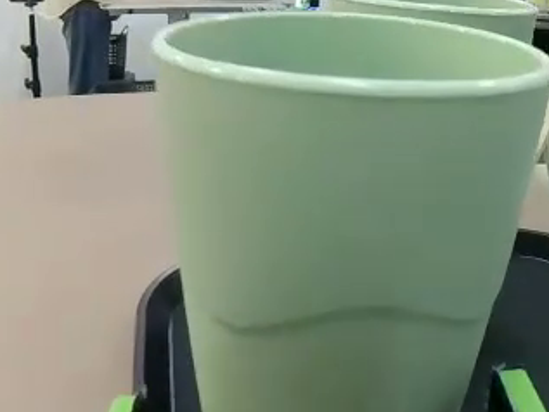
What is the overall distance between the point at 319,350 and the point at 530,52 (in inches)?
3.21

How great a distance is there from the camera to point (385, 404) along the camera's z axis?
5.10 inches

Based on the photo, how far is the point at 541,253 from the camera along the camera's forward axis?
0.362m

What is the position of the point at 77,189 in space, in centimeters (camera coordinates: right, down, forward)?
(-15.1, -1.2, 46.5)

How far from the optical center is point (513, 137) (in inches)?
4.21

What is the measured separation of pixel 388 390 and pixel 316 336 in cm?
2.2

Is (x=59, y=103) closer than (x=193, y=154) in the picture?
No

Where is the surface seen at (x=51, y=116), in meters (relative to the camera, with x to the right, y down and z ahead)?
(-0.240, -0.093, 0.640)

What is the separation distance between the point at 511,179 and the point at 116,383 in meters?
0.211

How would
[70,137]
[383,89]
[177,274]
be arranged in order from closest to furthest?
[383,89] → [177,274] → [70,137]

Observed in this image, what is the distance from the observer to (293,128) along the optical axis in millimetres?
101

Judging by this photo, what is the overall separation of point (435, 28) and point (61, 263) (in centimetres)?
27.7

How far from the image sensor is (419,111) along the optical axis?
97 mm

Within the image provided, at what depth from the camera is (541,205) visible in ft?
1.457

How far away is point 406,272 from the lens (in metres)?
0.112

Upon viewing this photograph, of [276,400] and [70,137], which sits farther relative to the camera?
[70,137]

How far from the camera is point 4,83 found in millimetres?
2961

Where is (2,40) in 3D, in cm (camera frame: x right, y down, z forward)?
(-137.9, -81.4, 289.2)

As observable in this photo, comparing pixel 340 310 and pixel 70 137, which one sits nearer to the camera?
pixel 340 310

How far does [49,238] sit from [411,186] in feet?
1.098

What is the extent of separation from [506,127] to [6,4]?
3.216 metres

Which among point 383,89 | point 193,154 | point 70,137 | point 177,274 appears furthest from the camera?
point 70,137

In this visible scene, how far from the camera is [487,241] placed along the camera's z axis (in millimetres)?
117
